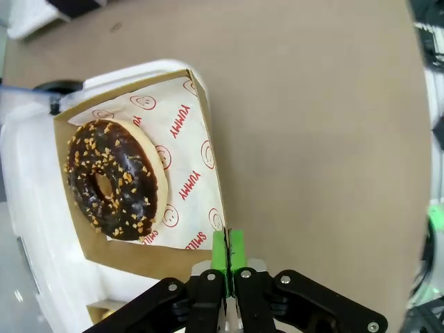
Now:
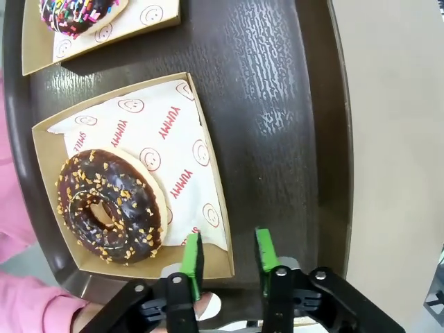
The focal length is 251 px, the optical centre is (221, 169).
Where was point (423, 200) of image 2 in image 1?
[374, 211]
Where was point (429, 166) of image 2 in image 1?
[380, 152]
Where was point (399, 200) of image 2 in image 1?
[326, 208]
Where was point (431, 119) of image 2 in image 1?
[375, 77]
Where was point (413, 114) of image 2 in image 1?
[339, 67]
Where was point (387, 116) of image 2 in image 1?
[290, 70]
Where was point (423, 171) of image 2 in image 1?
[369, 159]
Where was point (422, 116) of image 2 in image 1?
[357, 70]
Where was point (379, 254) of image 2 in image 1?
hidden
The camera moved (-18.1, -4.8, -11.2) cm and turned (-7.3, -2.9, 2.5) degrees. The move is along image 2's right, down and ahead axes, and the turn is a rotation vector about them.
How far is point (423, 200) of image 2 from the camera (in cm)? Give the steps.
In image 1: (374, 211)
Lens distortion: too large to triangulate
Depth by eye ≈ 34.1 cm
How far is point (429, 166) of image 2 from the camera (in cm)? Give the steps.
In image 1: (380, 152)
Lens distortion: too large to triangulate
Depth by eye ≈ 32.5 cm
